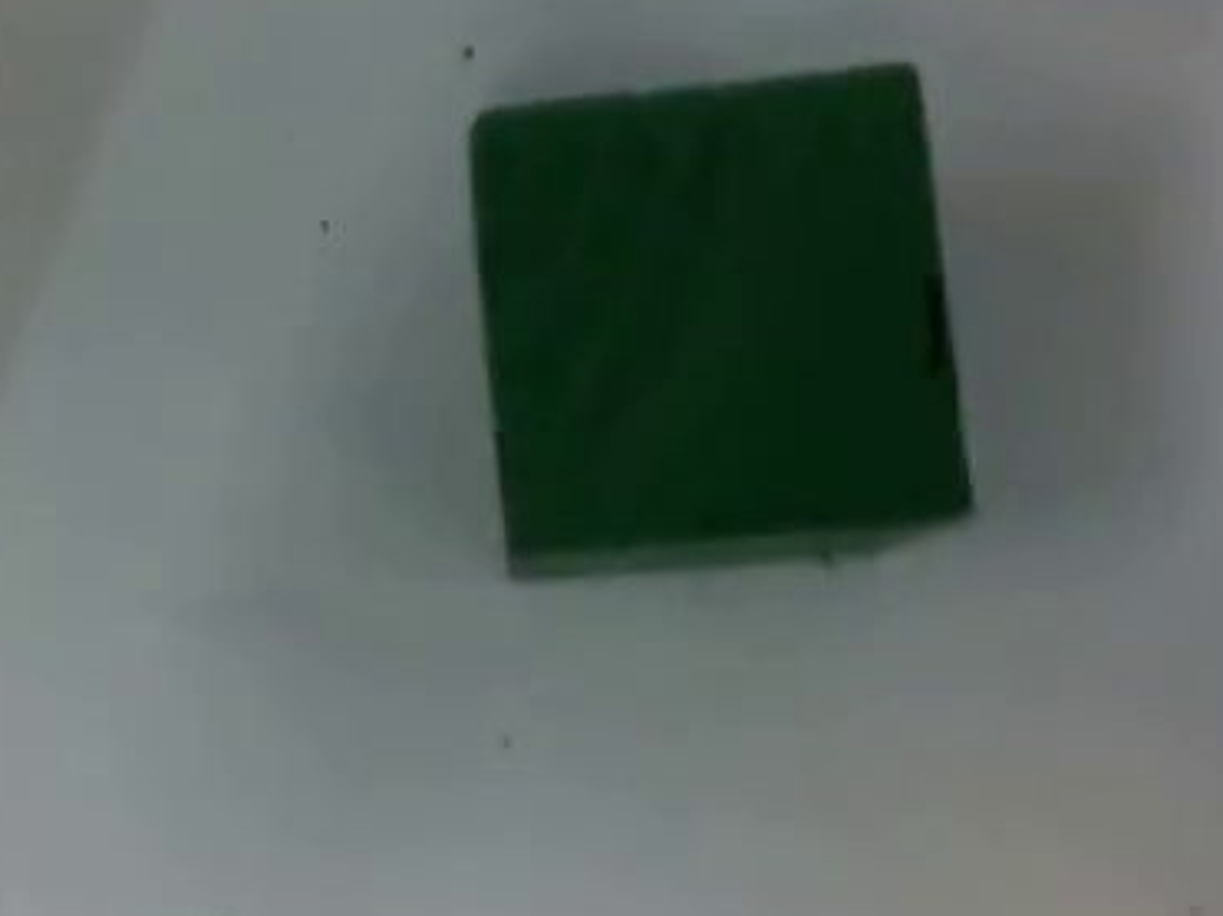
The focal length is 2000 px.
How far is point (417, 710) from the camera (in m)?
0.267
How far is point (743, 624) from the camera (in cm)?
26.4
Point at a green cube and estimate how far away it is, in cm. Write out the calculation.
Pixel: (710, 261)
Edge pixels: (485, 350), (944, 299)
Size in pixels = sqrt((944 - 485)**2 + (350 - 299)**2) = 462 px
True size ~ 4.9 cm
Depth = focal length * true size / size in pixels = 2000 * 4.9 / 462 = 21.2 cm
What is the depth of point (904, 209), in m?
0.219
